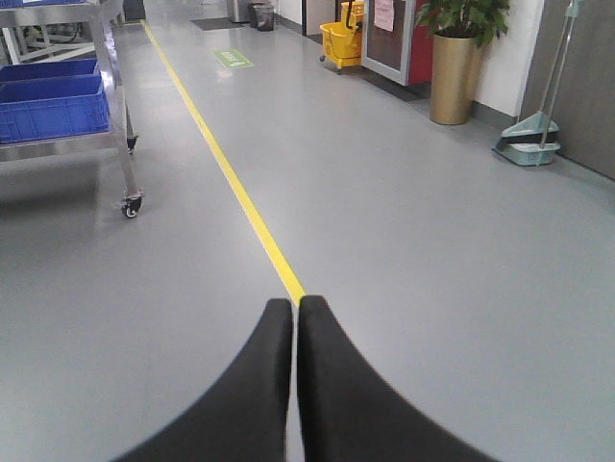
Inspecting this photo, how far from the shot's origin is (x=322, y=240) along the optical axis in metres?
1.93

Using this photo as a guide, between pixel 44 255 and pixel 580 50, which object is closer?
pixel 44 255

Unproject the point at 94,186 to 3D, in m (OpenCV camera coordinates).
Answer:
(-1.005, -0.119, 2.370)

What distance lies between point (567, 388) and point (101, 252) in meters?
1.63

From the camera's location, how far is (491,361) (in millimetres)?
1365

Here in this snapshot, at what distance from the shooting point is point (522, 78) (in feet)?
8.72

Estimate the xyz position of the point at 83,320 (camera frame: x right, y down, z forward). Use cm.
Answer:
(-68.6, 35.5, 153.3)

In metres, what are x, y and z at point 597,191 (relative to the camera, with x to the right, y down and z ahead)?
(1.401, -0.089, 2.234)

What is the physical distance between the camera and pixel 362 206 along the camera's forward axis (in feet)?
7.10

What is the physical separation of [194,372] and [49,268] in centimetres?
81.5

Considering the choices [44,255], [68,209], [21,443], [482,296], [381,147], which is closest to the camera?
[21,443]

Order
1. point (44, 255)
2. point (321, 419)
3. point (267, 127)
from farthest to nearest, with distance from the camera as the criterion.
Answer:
point (267, 127), point (44, 255), point (321, 419)

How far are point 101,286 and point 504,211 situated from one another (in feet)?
5.50

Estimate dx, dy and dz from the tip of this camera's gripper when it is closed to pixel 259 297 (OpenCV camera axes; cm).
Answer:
(-12.6, 26.8, 149.0)

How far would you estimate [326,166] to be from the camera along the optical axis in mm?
2569

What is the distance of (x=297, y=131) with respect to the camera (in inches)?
120.49

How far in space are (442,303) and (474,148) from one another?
1.43m

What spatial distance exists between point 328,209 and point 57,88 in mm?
1231

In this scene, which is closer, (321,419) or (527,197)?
(321,419)

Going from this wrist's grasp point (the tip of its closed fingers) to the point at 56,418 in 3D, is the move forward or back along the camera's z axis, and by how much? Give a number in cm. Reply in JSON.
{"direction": "forward", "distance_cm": 109.3}

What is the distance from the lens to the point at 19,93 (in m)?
1.91

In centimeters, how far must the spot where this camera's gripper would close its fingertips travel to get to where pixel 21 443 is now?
133.6

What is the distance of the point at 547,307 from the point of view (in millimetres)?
1552

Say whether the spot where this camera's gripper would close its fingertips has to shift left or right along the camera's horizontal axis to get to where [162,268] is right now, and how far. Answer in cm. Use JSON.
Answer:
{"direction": "left", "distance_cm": 50.0}

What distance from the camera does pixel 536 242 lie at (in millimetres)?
1886

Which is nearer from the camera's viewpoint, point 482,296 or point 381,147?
point 482,296
